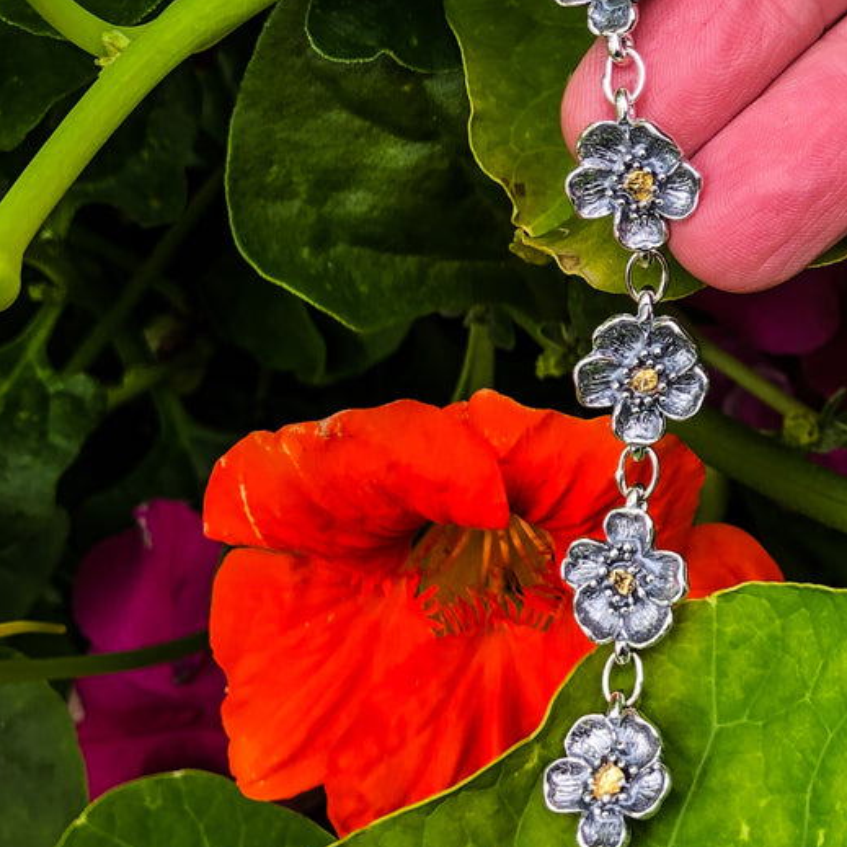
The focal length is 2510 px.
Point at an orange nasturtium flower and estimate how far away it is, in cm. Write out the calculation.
Position in the image: (416, 589)
Opposite edges: (227, 700), (676, 441)
Size in the image = sqrt((676 - 227)**2 + (700 - 441)**2) = 518 px
Actual size ~ 5.8 cm
Depth = focal length * actual size / size in the image = 2510 * 5.8 / 518 = 28.1 cm
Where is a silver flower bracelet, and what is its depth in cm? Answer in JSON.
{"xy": [617, 563], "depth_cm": 26.7}
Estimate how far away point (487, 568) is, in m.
0.298
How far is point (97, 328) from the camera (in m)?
0.335
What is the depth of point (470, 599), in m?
0.293
